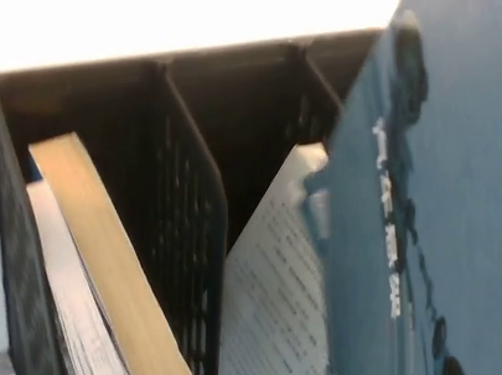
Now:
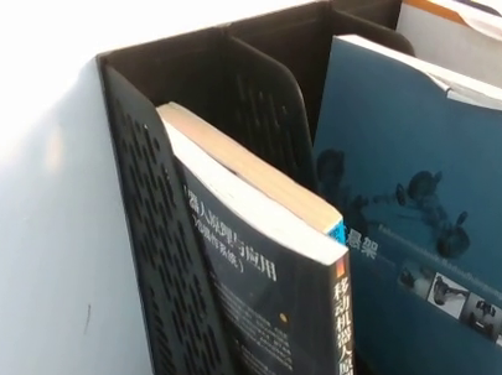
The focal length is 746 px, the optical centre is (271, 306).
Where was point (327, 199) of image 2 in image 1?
[236, 259]
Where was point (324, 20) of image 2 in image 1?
[292, 62]
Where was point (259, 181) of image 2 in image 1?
[134, 359]
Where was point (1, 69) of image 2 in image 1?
out of view
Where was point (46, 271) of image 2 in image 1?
out of view
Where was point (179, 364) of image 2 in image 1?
out of view
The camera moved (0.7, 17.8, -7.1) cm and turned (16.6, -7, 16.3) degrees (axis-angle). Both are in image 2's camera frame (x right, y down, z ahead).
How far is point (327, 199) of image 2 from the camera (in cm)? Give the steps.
Same point in image 1: (236, 259)
Lens distortion: small
Without the rotation = (236, 259) rotated by (-16.6, 7, -16.3) degrees = (346, 474)
Parallax in y = 474 - 199 = 275 px
Pixels from centre = 474 - 306 = 168 px
Depth = (focal length × move down - pixels from centre × move ahead) / parallax = (746 × 17.8 - 168 × (-7.1)) / 275 = (13278.8 - (-1192.8)) / 275 = 14471.6 / 275 = 52.6 cm
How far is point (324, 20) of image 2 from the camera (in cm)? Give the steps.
Same point in image 1: (292, 62)
Lens distortion: small
Without the rotation = (292, 62) rotated by (-16.6, 7, -16.3) degrees = (343, 274)
Parallax in y = 274 - 20 = 254 px
Pixels from centre = 274 - 306 = -32 px
Depth = (focal length × move down - pixels from centre × move ahead) / parallax = (746 × 17.8 - (-32) × (-7.1)) / 254 = (13278.8 - 227.2) / 254 = 13051.6 / 254 = 51.4 cm
